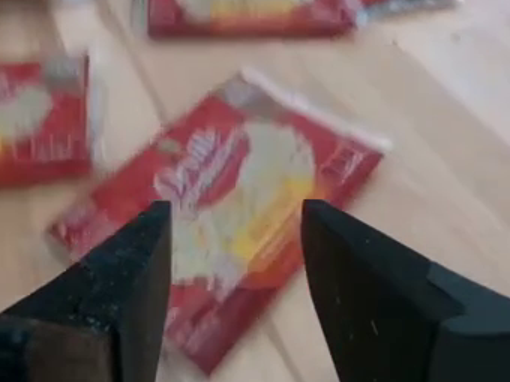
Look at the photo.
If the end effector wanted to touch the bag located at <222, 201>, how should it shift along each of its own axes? 0.7 cm right, 6.2 cm down and 12.2 cm forward.
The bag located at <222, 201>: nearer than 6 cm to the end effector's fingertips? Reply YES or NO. NO.
